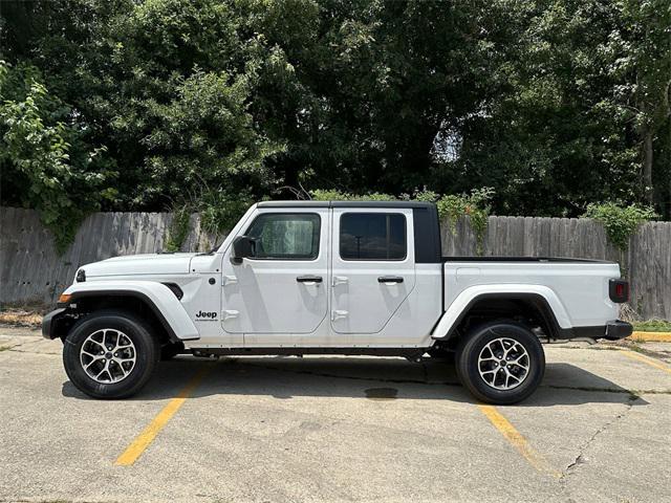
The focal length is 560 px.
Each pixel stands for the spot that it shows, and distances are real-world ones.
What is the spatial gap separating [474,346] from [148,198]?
8379 millimetres

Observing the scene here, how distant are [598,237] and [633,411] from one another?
18.9 feet

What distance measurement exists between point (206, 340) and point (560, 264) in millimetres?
3605

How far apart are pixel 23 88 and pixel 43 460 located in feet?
27.3

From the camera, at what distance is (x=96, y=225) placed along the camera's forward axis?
10984 mm

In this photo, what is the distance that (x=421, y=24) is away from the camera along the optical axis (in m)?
13.7

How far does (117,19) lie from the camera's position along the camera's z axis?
11.9m

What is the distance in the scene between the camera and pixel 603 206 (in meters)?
10.7

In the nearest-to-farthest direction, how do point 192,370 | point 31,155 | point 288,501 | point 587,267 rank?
point 288,501 < point 587,267 < point 192,370 < point 31,155

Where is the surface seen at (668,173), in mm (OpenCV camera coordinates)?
(8941, -2098, 15008)

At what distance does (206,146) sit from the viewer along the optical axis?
37.6 feet

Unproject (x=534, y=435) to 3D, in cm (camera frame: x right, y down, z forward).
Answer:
(169, 157, 475)

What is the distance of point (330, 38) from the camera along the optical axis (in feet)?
43.2

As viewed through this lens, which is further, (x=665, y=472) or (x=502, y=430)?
(x=502, y=430)

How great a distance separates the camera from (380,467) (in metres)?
4.02

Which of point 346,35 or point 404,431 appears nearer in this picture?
point 404,431

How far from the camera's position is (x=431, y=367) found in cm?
711

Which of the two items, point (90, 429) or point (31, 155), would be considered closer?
point (90, 429)

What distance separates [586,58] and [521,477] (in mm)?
13307

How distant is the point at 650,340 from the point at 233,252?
737cm

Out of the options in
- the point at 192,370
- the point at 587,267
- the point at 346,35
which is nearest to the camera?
the point at 587,267

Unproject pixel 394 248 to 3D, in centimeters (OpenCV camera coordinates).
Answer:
(60, -3, 563)

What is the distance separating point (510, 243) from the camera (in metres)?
10.6
